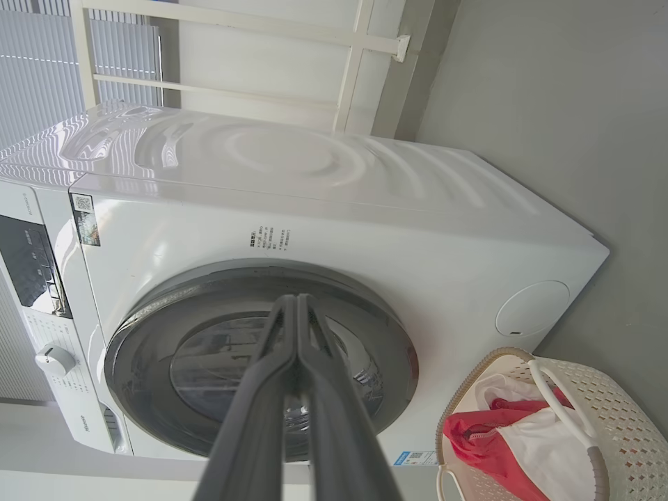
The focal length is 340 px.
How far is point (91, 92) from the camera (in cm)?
105.9
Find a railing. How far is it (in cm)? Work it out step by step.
Location: (355, 39)
Opposite edges: (78, 65), (359, 65)
Size in pixels = 359 - 78 = 281 px
Actual size: about 87.3 cm
Distance from the camera = focal length * actual size / size in pixels = 340 * 87.3 / 281 = 105.6 cm
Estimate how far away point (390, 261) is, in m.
0.44
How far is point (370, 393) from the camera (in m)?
0.56
